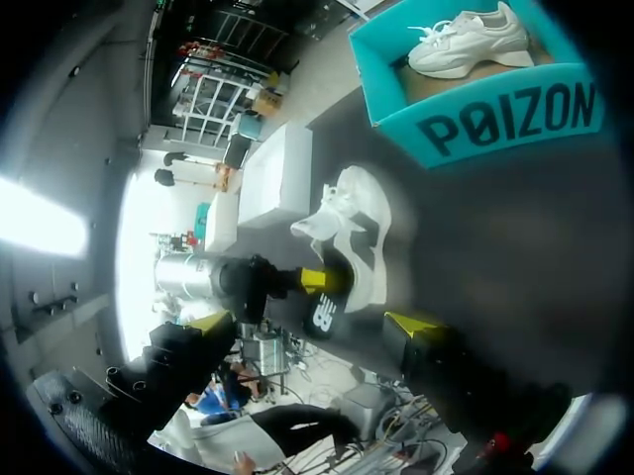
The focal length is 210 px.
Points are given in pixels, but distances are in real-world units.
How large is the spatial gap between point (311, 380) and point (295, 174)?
6.132ft

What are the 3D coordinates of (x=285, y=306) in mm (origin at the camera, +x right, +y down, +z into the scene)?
(-81, 218, 665)

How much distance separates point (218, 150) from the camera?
14.670ft

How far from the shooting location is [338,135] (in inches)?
20.52

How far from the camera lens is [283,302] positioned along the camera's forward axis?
0.68m

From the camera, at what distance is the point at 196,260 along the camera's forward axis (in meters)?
0.38

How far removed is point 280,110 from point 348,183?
3138 millimetres

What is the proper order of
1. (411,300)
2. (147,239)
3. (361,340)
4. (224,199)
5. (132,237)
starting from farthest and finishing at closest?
1. (132,237)
2. (147,239)
3. (224,199)
4. (361,340)
5. (411,300)

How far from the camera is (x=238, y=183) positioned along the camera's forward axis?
12.967 ft

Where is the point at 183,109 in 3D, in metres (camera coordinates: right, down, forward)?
(-2.477, -2.571, 2.947)

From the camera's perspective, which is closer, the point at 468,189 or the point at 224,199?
the point at 468,189

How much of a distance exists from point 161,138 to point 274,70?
3.21 meters

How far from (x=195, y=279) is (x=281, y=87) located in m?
3.47

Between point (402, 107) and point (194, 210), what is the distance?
470.3 cm

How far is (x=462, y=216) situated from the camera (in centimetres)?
26.3

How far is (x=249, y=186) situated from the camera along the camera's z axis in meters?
0.84

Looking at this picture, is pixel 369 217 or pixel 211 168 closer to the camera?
pixel 369 217

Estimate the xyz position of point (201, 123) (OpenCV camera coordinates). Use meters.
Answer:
(-2.455, -2.652, 3.729)

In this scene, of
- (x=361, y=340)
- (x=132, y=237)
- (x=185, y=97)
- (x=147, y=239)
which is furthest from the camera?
(x=132, y=237)

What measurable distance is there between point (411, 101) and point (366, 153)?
0.548ft

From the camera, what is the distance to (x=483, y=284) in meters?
0.22

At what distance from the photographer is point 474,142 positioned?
20.3 cm

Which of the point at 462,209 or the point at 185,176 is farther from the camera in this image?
the point at 185,176
